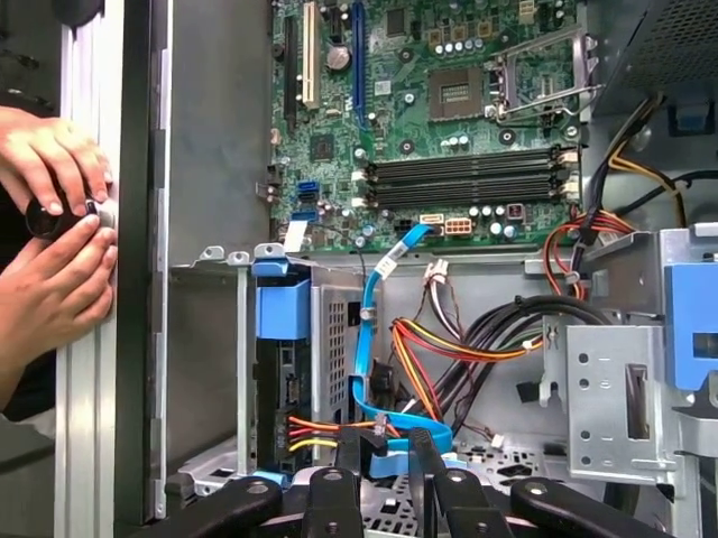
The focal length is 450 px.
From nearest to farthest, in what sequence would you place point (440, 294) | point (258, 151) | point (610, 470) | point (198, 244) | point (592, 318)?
1. point (610, 470)
2. point (592, 318)
3. point (198, 244)
4. point (440, 294)
5. point (258, 151)

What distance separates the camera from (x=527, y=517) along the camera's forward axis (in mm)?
101

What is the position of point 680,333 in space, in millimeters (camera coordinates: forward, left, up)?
(160, -117, -21)

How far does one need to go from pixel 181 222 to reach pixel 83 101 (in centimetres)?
31.6

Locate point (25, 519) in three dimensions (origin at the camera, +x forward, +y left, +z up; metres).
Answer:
(1.336, 1.015, -0.745)

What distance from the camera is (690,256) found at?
167 mm

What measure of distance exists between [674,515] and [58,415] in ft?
1.781

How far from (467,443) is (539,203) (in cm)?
18.9

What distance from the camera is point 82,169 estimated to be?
17.48 inches

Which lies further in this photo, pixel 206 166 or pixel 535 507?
pixel 206 166

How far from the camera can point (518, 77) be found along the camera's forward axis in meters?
0.329

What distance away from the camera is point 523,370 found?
1.098 ft

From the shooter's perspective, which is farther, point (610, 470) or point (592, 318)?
point (592, 318)

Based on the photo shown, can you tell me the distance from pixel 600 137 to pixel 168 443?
34.8 cm

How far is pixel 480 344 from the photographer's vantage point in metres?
0.292

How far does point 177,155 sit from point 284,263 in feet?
0.392

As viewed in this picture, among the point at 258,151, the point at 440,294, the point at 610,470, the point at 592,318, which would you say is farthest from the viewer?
the point at 258,151

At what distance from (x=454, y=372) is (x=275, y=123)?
0.260 metres

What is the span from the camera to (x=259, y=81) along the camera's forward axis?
0.379 metres

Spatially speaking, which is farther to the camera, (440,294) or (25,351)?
(25,351)

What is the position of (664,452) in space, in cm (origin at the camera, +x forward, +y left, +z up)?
(16.7, -11.7, -6.8)

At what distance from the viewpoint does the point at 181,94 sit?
284 mm

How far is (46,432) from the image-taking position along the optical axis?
30.36 inches
